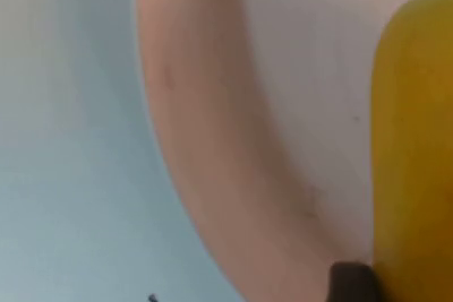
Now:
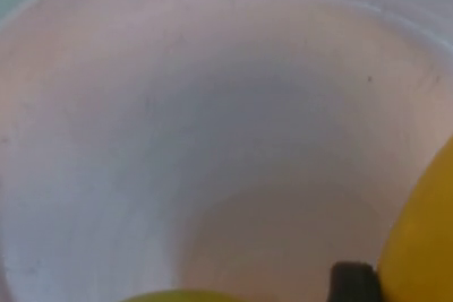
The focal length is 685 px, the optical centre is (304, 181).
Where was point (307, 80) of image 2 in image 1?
out of view
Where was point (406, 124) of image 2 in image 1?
out of view
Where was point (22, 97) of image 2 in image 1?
out of view
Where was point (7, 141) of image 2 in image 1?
out of view
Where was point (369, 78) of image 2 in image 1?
out of view
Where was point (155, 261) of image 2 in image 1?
out of view
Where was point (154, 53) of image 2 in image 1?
out of view
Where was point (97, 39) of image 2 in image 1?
out of view
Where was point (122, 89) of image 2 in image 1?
out of view
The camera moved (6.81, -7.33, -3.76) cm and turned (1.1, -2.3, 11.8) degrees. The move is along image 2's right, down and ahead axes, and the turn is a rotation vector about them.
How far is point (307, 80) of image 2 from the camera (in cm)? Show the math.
Same point in image 1: out of view, so can't triangulate
Depth ≈ 16.8 cm
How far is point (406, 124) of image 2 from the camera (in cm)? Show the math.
Same point in image 1: out of view, so can't triangulate
Depth ≈ 16.9 cm
